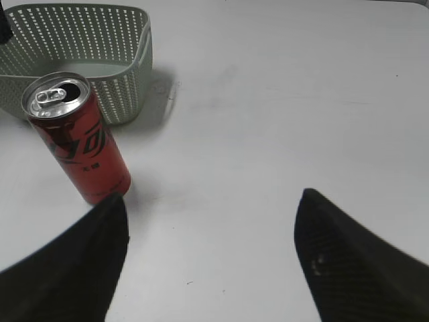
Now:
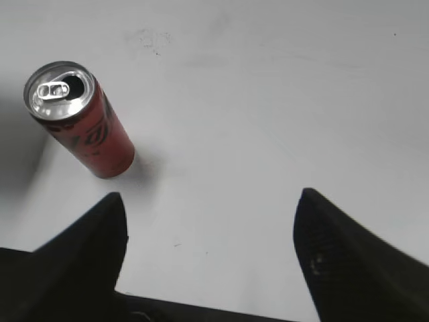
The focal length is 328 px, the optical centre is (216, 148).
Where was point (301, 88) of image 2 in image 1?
[305, 122]
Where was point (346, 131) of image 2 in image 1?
[356, 161]
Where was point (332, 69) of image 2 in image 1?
[335, 105]
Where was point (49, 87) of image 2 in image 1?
[47, 94]
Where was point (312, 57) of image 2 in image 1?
[314, 96]
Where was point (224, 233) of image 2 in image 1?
[230, 268]
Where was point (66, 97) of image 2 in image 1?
[64, 100]
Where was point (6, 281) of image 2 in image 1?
on the gripper
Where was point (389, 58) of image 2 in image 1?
[391, 94]
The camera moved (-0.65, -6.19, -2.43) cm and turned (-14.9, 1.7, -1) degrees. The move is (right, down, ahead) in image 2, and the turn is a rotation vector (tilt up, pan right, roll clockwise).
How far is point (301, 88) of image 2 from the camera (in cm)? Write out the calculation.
In image 1: (305, 122)
Lens distortion: small
Corrected for the turn = (305, 122) rotated by (14.9, -1.7, 1) degrees = (300, 34)
Disparity in y = 34 - 88 = -54 px
Pixels from centre = 34 - 148 = -114 px
Depth = (focal length · move down - pixels from centre · move ahead) / disparity = (328 · (-6.19) - (-114) · (-2.43)) / (-54) = (-2030.32 - 277.02) / (-54) = -2307.34 / (-54) = 42.7 cm
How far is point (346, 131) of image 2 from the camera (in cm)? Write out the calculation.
In image 1: (356, 161)
Lens distortion: small
Corrected for the turn = (356, 161) rotated by (14.9, -1.7, 1) degrees = (348, 77)
Disparity in y = 77 - 131 = -54 px
Pixels from centre = 77 - 148 = -71 px
Depth = (focal length · move down - pixels from centre · move ahead) / disparity = (328 · (-6.19) - (-71) · (-2.43)) / (-54) = (-2030.32 - 172.53) / (-54) = -2202.85 / (-54) = 40.8 cm
